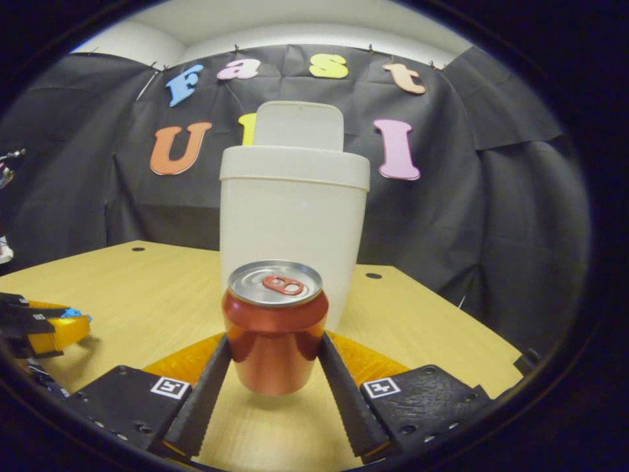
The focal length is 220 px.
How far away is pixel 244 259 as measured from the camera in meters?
0.25

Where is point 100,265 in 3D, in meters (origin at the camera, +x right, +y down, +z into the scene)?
(-0.613, 0.094, 0.358)

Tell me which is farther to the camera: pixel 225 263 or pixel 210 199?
pixel 210 199

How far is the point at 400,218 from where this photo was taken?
765 mm

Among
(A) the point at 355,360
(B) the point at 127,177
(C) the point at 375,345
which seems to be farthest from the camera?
(B) the point at 127,177

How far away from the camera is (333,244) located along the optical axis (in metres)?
0.26

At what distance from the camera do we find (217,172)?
730 millimetres

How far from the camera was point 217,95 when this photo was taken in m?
0.70

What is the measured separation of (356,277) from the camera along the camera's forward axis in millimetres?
629

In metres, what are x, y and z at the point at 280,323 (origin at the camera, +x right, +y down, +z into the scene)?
(-0.015, 0.047, 0.090)

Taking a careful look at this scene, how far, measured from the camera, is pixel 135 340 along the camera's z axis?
6.80 inches

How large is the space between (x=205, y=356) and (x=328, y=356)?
72 millimetres

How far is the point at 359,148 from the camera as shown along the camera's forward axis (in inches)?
29.09

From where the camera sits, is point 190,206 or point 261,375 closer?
point 261,375

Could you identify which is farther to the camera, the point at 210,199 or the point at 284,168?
the point at 210,199

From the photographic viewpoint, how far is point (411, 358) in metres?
0.24

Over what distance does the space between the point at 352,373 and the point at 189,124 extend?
1085 millimetres

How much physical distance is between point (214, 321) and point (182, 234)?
24.52 inches

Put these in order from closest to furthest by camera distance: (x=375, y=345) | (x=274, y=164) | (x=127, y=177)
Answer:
1. (x=274, y=164)
2. (x=375, y=345)
3. (x=127, y=177)

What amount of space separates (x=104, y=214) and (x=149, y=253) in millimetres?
498

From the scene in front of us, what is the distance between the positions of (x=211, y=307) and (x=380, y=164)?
0.76 meters

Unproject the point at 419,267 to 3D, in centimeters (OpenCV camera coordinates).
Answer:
(43.8, 14.0, 78.0)

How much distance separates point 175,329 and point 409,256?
2.676 ft
